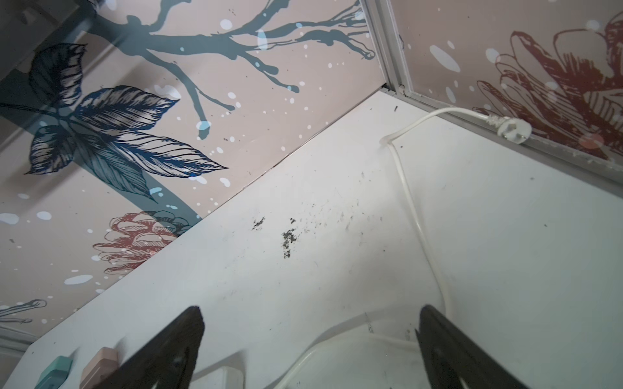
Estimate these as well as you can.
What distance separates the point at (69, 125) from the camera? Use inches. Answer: Approximately 16.4 in
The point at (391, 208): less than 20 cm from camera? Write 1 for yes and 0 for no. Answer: 0
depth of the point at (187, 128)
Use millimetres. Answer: Approximately 468 mm
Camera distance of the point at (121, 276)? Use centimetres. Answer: Approximately 61.0 cm
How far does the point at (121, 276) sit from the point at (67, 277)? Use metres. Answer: Approximately 0.117 m
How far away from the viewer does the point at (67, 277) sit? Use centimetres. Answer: Approximately 57.4 cm
